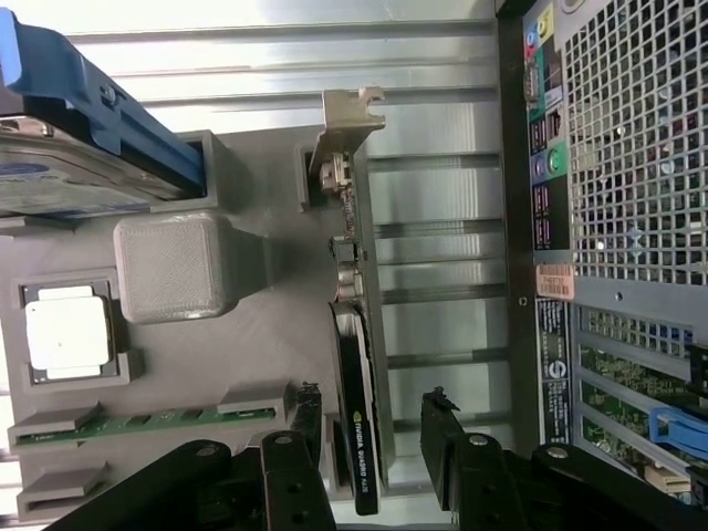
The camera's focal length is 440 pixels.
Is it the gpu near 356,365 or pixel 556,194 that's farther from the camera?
pixel 556,194
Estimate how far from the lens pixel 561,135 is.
roughly 21.2 cm
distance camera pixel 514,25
roughly 24.1 cm
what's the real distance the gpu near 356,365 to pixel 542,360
roughly 12.9 cm
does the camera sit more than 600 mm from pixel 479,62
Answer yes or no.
no
